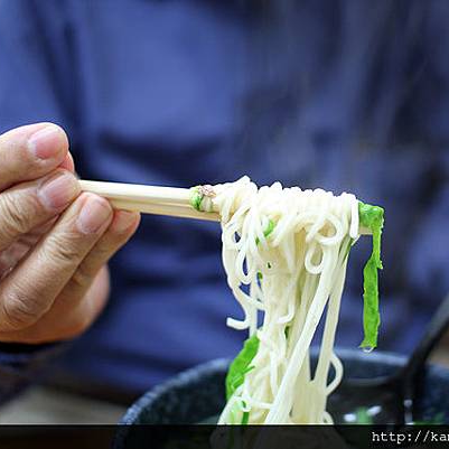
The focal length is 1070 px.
how long is the green leafy vegetable at (372, 274)
Answer in meters. Answer in a sentence. End to end, the green leafy vegetable at (372, 274) spans about 0.065m.
Is the breadth of the white noodle smaller than 0.02m? no
From the camera, how far is the green leafy vegetable at (372, 274), in meters? Answer in a sentence. The distance from the camera to the green leafy vegetable at (372, 274) is 0.480m.
